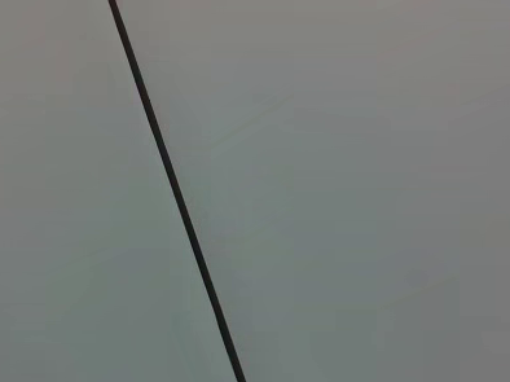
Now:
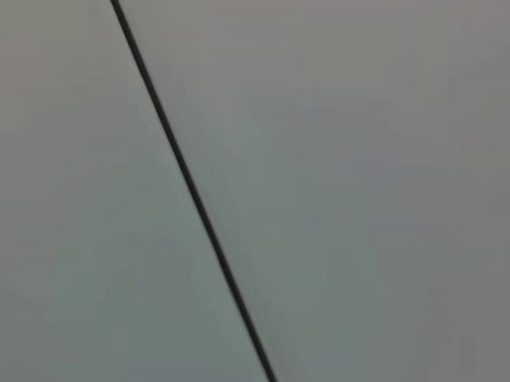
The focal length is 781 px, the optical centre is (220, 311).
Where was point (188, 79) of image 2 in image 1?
[197, 135]
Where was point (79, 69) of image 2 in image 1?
[91, 119]
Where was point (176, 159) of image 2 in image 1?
[181, 214]
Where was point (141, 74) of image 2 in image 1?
[152, 127]
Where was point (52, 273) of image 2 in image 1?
[51, 320]
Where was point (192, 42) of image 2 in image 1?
[203, 98]
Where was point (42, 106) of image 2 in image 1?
[51, 154]
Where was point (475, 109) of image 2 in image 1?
[482, 181]
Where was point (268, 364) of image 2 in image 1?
out of view
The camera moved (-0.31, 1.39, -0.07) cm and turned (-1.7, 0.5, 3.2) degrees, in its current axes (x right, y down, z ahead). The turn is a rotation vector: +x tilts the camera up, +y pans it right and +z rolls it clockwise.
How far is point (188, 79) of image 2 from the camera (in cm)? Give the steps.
In image 1: (197, 135)
Lens distortion: small
With the camera's turn undone = (197, 135) rotated by (1.7, -0.5, -3.2) degrees = (179, 112)
Parallax in y = 112 − 79 = 33 px
Pixels from centre = 112 − 311 = -199 px
Depth = (focal length × move down − pixels from centre × move ahead) ÷ parallax = (781 × 1.39 − (-199) × (-0.07)) ÷ 33 = (1085.59 − 13.93) ÷ 33 = 1071.66 ÷ 33 = 32.5 cm
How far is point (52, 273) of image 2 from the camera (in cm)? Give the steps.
In image 1: (51, 320)
Lens distortion: small
With the camera's turn undone = (51, 320) rotated by (1.7, -0.5, -3.2) degrees = (44, 306)
Parallax in y = 306 − 273 = 33 px
Pixels from centre = 306 − 311 = -5 px
Depth = (focal length × move down − pixels from centre × move ahead) ÷ parallax = (781 × 1.39 − (-5) × (-0.07)) ÷ 33 = (1085.59 − 0.35) ÷ 33 = 1085.24 ÷ 33 = 32.9 cm
